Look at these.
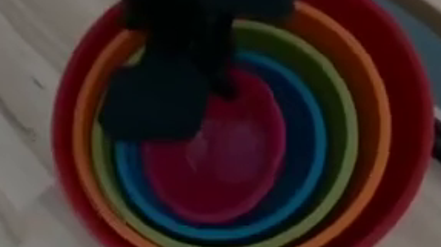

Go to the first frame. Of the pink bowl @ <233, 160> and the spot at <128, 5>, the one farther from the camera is the pink bowl @ <233, 160>.
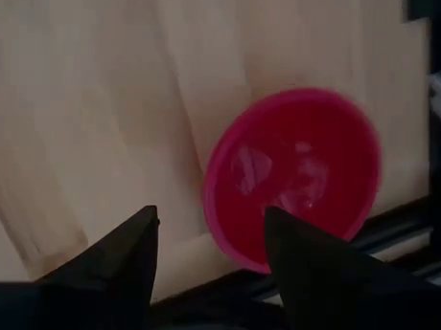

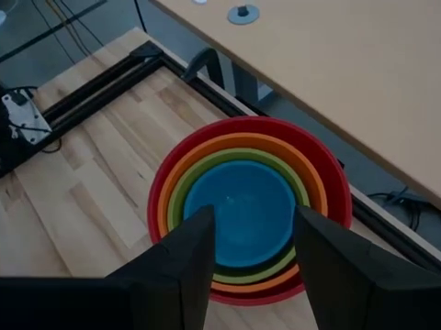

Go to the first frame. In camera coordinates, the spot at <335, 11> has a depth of 38.9 cm.
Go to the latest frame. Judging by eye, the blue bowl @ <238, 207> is 44.8 cm from the camera.
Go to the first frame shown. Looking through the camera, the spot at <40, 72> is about 50.8 cm away.
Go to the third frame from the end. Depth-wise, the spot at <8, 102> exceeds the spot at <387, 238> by 8.7 cm.
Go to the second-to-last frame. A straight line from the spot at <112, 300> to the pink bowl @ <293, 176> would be 20.9 cm long.
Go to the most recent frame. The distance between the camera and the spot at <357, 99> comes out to 53.2 cm.
